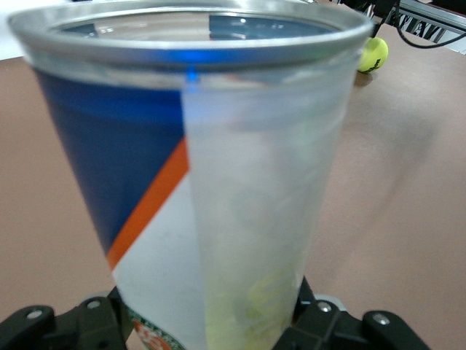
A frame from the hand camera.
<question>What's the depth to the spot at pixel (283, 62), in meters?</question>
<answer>around 0.074 m</answer>
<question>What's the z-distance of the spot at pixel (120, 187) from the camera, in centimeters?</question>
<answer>around 7.7 cm</answer>
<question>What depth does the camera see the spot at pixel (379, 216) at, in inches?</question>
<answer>around 12.5 in</answer>
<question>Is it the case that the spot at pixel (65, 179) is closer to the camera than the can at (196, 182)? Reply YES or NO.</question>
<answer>NO</answer>
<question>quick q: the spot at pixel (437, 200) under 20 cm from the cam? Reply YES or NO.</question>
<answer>NO</answer>
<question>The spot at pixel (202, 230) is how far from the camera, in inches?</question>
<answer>around 3.2 in</answer>
